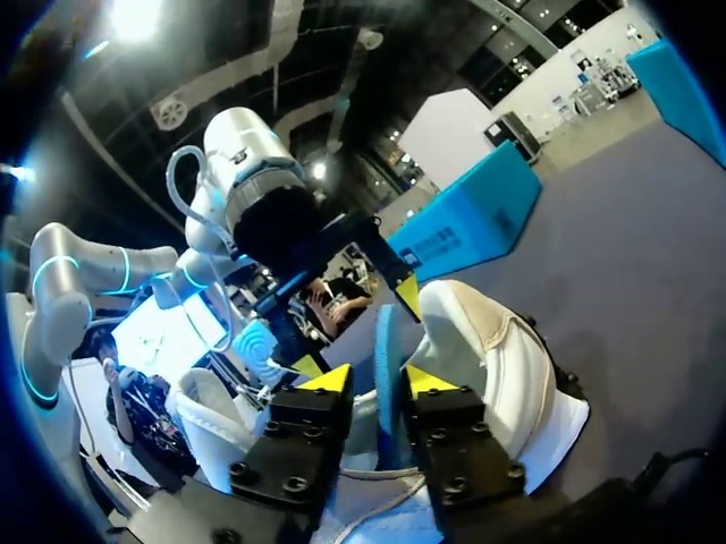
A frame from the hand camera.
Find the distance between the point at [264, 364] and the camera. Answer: 269.8 centimeters
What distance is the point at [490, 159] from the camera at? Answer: 38.2 centimeters
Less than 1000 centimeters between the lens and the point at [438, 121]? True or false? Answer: true
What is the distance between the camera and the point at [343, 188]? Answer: 739.5 centimeters
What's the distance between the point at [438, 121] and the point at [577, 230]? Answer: 608.6 centimeters
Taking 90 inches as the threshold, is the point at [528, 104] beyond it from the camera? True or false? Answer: true
